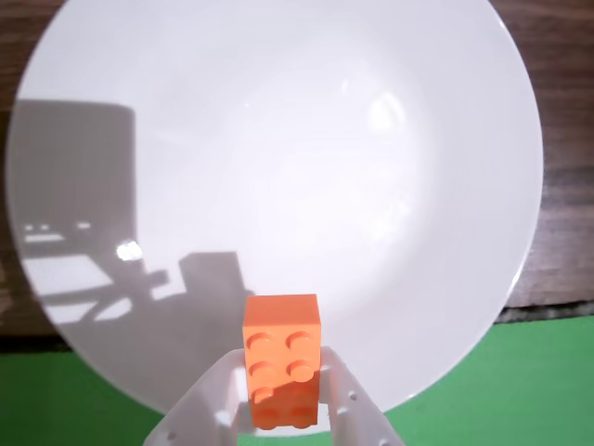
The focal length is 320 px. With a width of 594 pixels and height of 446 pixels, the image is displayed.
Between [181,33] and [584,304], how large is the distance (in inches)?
8.26

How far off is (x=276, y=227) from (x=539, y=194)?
100mm

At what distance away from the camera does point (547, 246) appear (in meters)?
0.14

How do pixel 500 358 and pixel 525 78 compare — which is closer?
pixel 525 78

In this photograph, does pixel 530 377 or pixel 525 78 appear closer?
pixel 525 78

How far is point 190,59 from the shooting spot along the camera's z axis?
5.38 inches

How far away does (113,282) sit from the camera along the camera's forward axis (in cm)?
12.3

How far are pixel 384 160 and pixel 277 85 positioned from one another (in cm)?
5.7

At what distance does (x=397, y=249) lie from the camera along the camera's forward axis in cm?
13.4

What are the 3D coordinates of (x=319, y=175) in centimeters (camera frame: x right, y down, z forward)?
(2.1, -3.0, 13.9)

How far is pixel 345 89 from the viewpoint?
139 mm

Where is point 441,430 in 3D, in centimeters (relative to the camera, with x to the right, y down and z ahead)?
(7.4, 8.1, 14.0)

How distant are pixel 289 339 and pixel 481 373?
0.344 feet

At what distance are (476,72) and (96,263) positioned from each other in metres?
0.16

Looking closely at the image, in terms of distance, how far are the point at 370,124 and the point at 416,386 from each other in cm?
10.5

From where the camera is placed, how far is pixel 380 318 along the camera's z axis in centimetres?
12.8

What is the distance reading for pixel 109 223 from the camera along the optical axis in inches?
4.94

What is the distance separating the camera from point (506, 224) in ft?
0.40

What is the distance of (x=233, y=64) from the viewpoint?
0.458 feet

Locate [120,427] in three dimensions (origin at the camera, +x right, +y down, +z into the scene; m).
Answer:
(-0.065, 0.079, 0.140)
